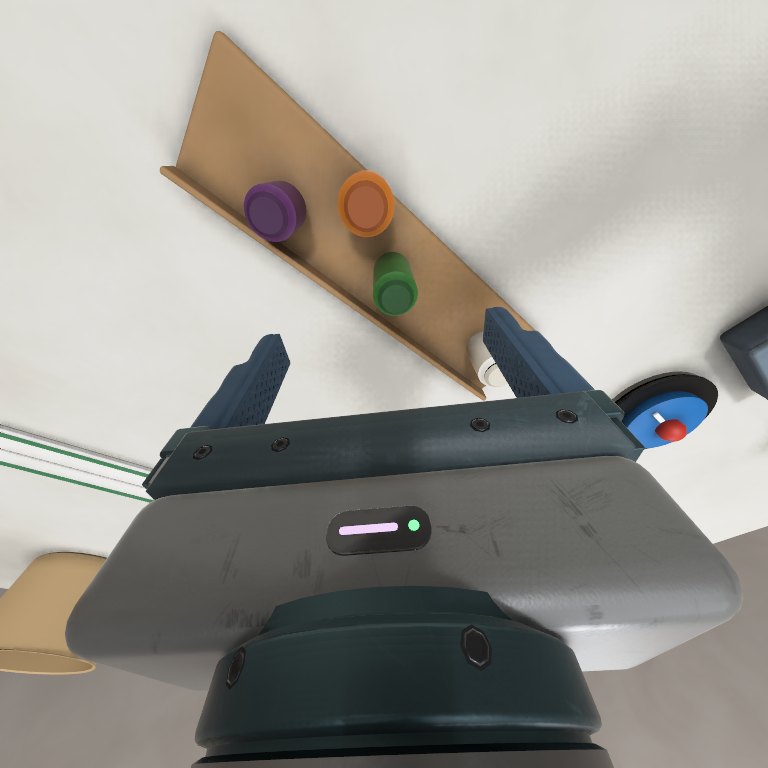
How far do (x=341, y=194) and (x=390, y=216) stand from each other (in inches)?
1.94

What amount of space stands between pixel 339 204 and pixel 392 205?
50mm

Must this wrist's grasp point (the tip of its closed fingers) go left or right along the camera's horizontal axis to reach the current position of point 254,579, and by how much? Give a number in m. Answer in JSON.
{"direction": "left", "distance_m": 0.021}

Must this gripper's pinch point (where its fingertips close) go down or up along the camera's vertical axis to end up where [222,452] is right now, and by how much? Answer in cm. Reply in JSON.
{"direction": "down", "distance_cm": 4.4}

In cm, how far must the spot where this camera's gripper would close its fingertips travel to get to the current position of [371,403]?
37.7

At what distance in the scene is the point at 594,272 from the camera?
397 millimetres

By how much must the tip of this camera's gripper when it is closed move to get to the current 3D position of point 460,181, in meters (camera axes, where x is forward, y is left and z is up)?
(0.170, -0.088, 0.205)

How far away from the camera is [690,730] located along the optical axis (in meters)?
1.929

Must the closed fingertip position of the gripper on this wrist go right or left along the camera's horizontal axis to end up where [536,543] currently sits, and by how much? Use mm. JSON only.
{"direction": "right", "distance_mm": 26}

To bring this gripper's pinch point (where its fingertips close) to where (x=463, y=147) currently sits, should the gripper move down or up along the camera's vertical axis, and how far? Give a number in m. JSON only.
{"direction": "up", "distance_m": 0.229}

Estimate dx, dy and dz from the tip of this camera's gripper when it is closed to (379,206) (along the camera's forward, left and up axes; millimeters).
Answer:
(105, 3, 137)

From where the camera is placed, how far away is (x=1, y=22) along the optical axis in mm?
255

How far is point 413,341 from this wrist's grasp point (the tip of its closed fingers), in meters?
0.273

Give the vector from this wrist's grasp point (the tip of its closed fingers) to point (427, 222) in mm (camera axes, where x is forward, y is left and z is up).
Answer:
(194, -54, 172)

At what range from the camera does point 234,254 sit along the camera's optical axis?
373mm

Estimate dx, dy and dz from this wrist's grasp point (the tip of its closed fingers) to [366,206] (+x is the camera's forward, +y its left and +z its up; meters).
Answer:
(0.105, 0.015, 0.137)

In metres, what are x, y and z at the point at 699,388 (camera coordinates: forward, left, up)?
(0.501, -0.546, -0.008)

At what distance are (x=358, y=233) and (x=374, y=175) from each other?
5.0 cm

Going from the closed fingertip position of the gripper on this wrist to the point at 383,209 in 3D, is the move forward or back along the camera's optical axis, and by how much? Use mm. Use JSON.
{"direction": "forward", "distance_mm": 106}

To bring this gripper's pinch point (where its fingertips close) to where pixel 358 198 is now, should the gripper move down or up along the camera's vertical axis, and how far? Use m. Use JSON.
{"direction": "up", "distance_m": 0.142}
